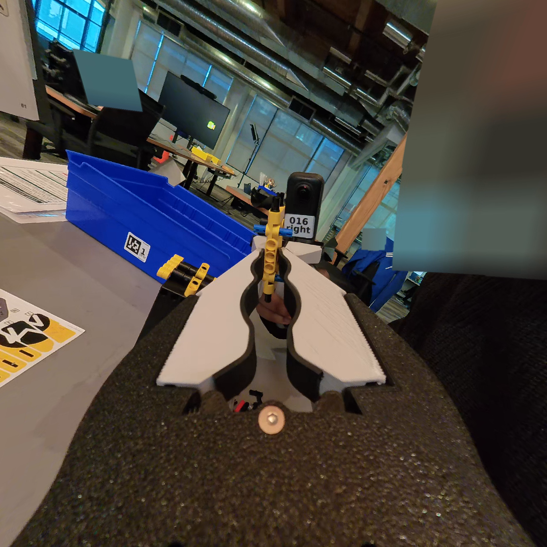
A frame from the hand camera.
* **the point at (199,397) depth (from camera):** 0.06 m
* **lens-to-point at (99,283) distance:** 0.28 m
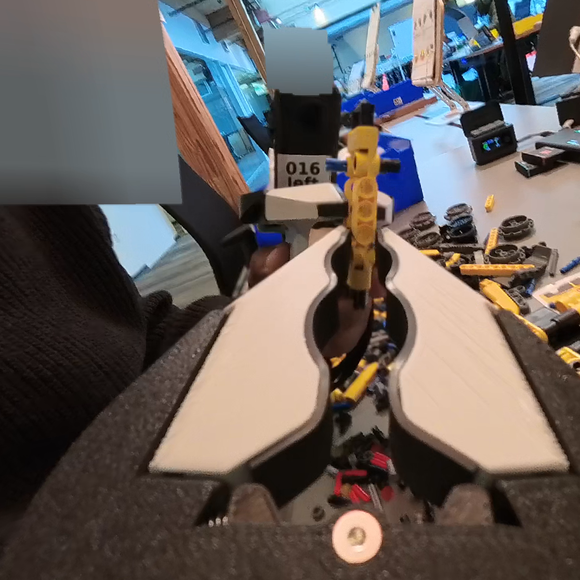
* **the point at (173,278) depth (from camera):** 4.18 m
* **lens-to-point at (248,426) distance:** 0.07 m
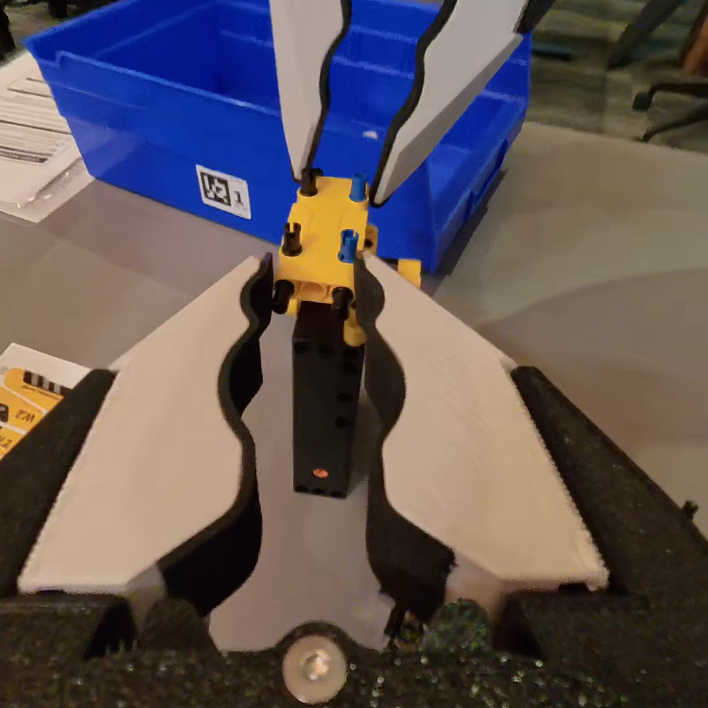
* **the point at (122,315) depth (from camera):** 0.32 m
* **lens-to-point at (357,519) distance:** 0.25 m
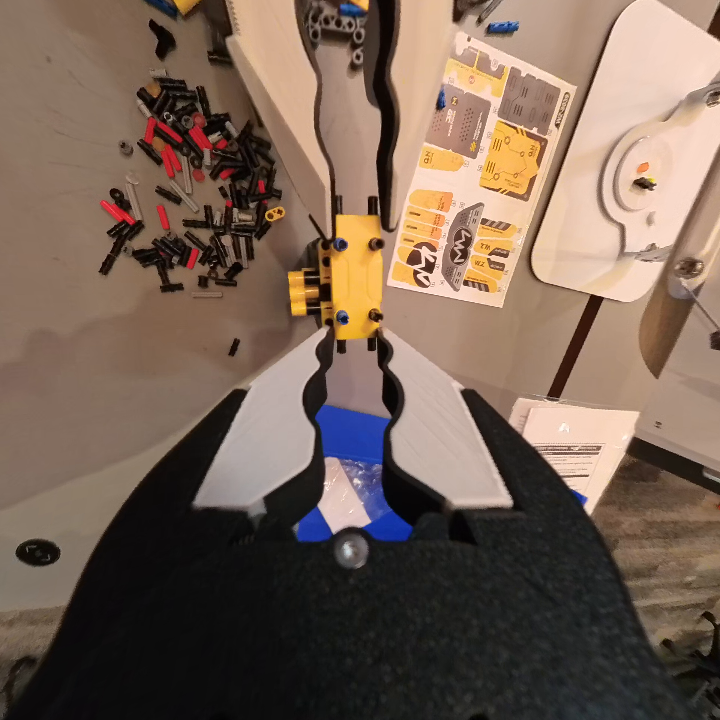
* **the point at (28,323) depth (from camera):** 0.23 m
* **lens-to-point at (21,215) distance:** 0.21 m
